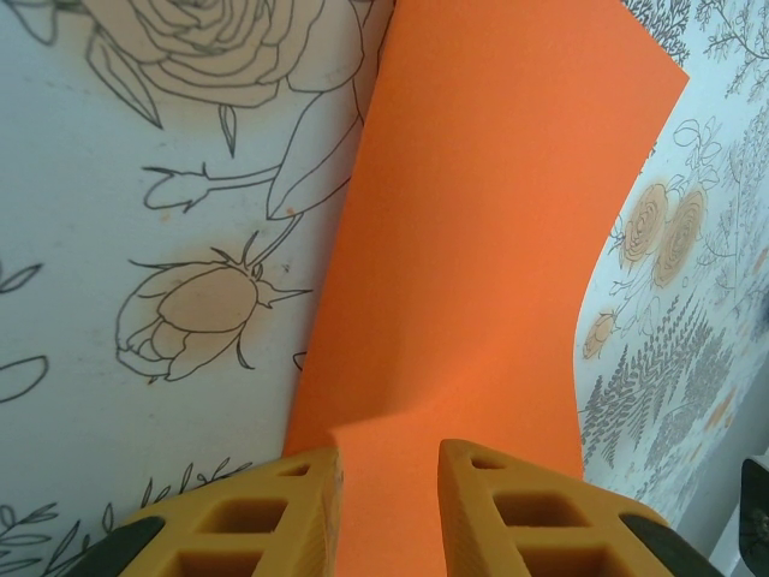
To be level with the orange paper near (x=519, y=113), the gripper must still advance 26 millimeters.
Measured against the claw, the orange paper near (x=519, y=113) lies right.
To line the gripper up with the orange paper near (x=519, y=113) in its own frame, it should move 24 millimeters right and 63 millimeters up.
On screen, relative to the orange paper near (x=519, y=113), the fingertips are lower.
